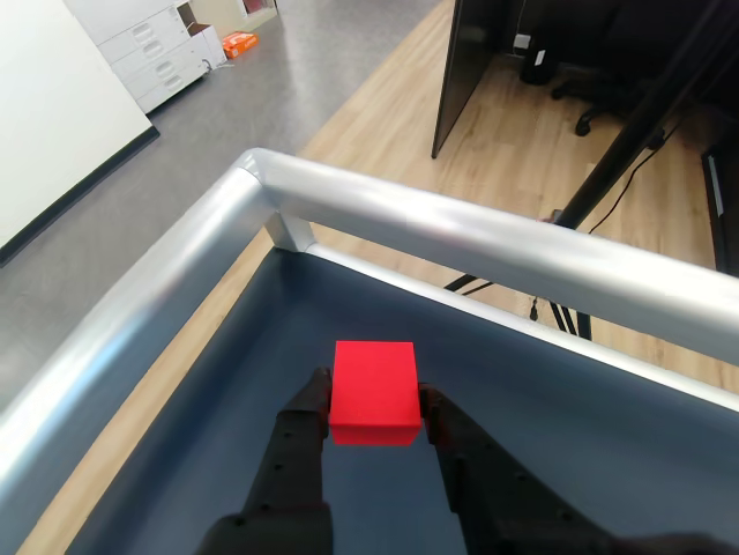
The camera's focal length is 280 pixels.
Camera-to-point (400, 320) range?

0.253 metres

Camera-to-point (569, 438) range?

0.212 metres

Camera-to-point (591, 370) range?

0.229 metres

